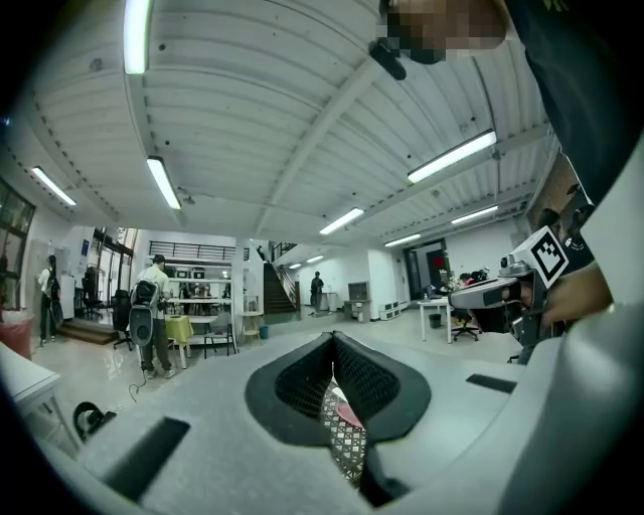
distance from camera to the spot at (x=407, y=208) (meters): 3.3
relative depth the spot at (x=412, y=328) wrt the spot at (x=200, y=266) (meters): 0.6
the spot at (x=444, y=289) vs the spot at (x=467, y=246) farther: spot at (x=467, y=246)
the spot at (x=406, y=202) depth value (meters): 3.0
the spot at (x=358, y=123) depth (from camera) (meters): 1.3
